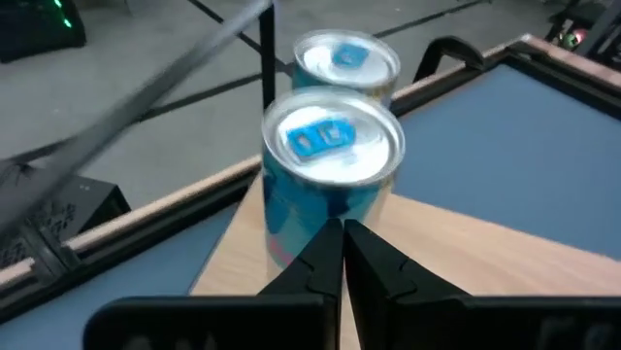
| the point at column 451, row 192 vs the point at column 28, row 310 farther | point at column 451, row 192 |
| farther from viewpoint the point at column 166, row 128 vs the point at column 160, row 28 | point at column 160, row 28 |
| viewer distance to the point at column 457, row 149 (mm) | 420 |
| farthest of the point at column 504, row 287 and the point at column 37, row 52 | point at column 37, row 52 |
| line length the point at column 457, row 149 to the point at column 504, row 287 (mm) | 223 |
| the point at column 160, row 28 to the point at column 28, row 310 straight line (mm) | 2397 |
